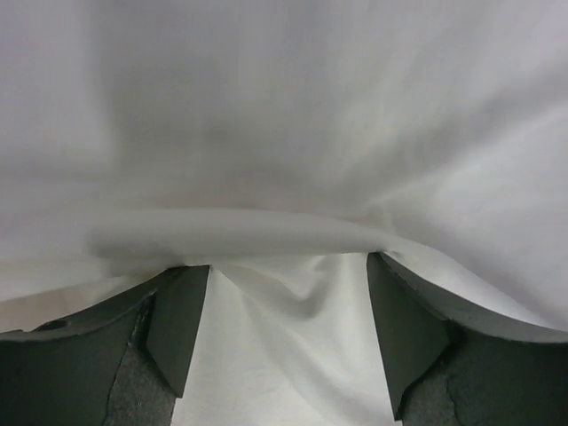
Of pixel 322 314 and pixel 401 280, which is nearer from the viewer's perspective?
pixel 401 280

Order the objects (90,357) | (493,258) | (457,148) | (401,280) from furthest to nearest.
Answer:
(493,258) → (457,148) → (401,280) → (90,357)

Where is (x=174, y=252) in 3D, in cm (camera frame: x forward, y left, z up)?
(13.7, 4.5, -1.5)

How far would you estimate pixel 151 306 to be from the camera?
0.295 ft

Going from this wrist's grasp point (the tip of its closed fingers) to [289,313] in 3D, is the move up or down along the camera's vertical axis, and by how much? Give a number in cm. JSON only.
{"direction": "down", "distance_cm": 2.9}

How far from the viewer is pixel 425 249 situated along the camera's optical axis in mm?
178

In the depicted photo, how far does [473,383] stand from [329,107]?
0.328 ft

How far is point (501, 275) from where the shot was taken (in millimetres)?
210

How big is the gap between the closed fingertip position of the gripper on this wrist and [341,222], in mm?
30

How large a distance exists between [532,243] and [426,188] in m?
0.095

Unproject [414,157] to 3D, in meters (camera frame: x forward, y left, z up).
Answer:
(0.152, -0.055, 0.025)

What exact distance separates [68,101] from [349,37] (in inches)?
3.73

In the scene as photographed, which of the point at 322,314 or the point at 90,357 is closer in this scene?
the point at 90,357

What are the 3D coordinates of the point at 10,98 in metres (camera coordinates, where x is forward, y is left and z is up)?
(0.105, 0.085, 0.036)

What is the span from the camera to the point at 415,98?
0.137 m

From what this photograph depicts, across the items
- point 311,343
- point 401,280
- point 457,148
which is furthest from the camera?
point 311,343

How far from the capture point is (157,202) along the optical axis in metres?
0.135

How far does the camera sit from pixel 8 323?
145 mm

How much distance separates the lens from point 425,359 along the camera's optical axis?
0.279 ft

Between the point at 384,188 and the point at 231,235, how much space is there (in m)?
0.072

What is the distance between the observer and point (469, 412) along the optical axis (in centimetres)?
6.9

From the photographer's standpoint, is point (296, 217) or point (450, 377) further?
point (296, 217)

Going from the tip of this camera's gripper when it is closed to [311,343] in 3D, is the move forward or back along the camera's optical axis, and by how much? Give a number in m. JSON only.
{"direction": "forward", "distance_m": 0.030}

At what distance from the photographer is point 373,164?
5.86 inches

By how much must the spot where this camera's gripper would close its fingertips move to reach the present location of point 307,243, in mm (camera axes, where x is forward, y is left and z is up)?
(1, -10, 6)

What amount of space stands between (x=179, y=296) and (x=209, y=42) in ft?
0.268
